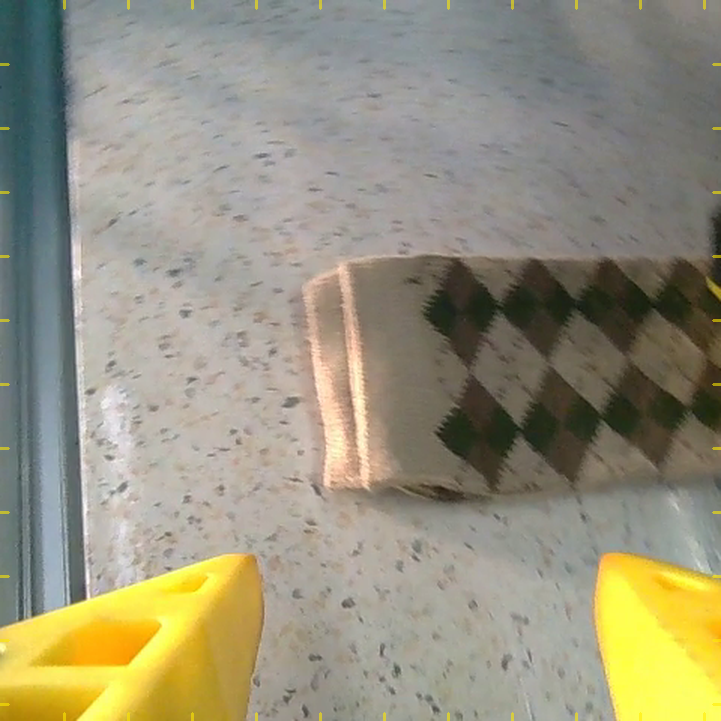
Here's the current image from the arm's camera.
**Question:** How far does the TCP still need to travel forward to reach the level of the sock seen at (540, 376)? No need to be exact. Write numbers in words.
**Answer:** one hundred two millimetres

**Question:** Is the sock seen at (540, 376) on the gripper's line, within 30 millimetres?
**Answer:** nope

